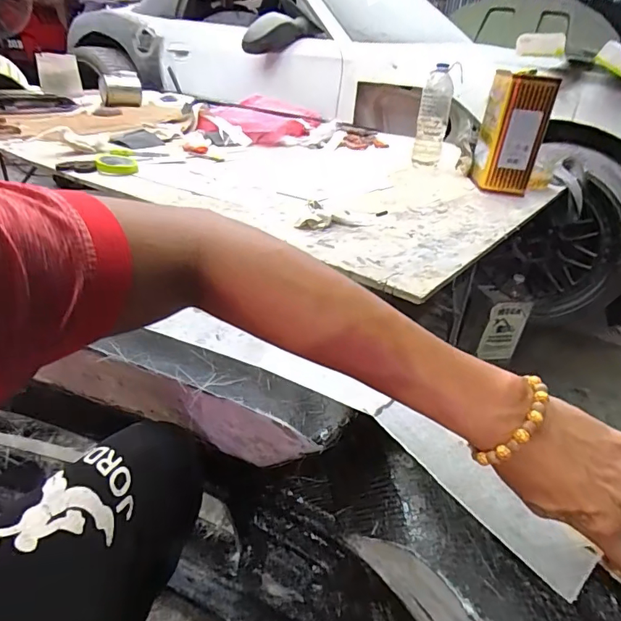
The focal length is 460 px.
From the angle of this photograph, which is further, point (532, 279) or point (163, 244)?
point (532, 279)

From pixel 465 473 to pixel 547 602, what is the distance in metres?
0.12

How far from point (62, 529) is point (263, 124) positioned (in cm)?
128.6

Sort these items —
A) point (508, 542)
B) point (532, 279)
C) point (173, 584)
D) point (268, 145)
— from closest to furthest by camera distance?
point (508, 542) < point (173, 584) < point (268, 145) < point (532, 279)

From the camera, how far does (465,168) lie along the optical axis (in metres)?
1.20

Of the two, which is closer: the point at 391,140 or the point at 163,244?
the point at 163,244

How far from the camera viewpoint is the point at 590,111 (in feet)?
4.84

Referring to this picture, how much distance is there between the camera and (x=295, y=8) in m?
2.02

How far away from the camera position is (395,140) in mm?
1593

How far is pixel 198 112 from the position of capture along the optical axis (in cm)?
152.4

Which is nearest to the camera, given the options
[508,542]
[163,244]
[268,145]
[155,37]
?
[163,244]

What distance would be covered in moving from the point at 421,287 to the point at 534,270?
4.307 feet

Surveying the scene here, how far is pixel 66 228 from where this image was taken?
0.24 meters

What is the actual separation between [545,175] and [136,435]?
1.12 metres

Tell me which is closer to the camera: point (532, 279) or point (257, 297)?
point (257, 297)

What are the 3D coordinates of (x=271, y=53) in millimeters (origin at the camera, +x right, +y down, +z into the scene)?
(-166, -1090, 1968)

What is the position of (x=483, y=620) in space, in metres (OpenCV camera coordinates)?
(0.142, 0.254, 0.381)

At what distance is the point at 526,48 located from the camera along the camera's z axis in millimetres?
1437

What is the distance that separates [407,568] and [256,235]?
0.34 metres

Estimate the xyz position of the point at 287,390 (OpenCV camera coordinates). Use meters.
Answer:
(-0.025, 0.088, 0.509)

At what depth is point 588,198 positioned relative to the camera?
59.13 inches

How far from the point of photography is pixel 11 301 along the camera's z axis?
0.735ft

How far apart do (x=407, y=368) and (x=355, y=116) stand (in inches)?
70.92
